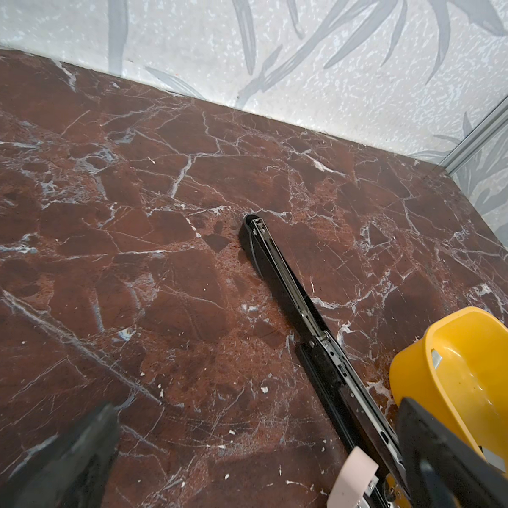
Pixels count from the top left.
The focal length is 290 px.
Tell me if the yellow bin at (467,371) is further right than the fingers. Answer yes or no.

yes

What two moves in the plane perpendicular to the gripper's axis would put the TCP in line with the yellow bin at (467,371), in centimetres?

right by 26.4 centimetres, down by 19.3 centimetres

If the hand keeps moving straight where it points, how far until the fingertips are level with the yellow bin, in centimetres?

18.9 centimetres

